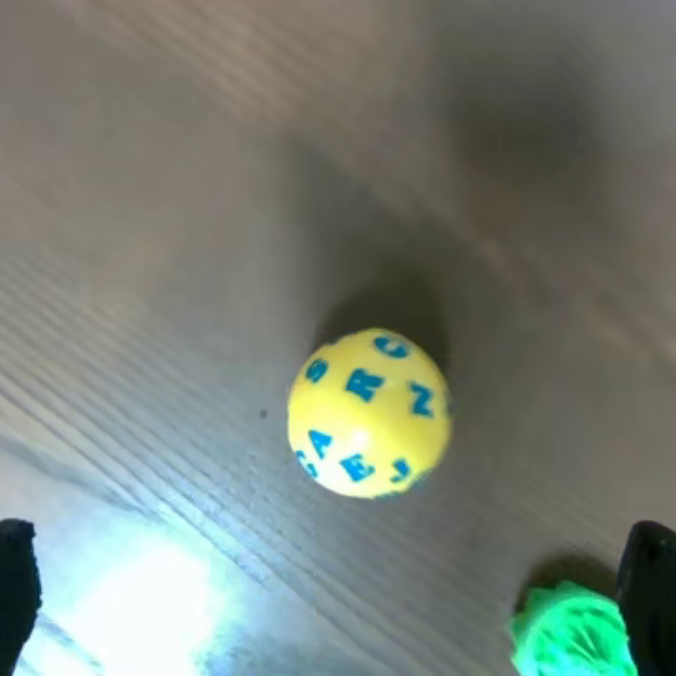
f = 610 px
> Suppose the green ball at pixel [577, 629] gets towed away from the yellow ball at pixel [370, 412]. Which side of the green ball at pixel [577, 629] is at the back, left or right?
left
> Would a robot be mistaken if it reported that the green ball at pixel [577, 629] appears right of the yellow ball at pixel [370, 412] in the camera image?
no
